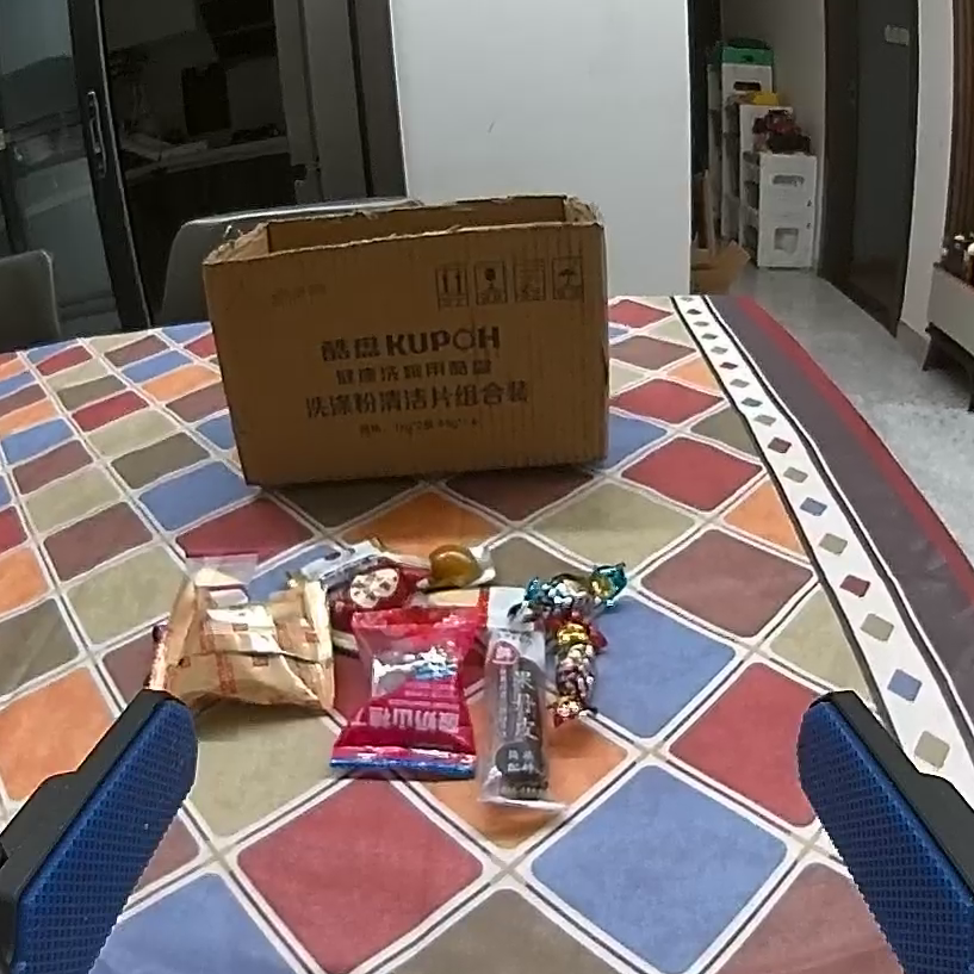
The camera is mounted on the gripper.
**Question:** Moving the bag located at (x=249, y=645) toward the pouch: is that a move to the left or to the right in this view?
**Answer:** Right.

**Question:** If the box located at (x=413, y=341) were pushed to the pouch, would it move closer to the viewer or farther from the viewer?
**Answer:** Closer.

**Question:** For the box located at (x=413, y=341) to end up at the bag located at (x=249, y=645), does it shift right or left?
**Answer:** Left.

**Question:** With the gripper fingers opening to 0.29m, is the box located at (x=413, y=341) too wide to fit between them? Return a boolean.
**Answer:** False

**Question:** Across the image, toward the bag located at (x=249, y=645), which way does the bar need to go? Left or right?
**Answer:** Left.

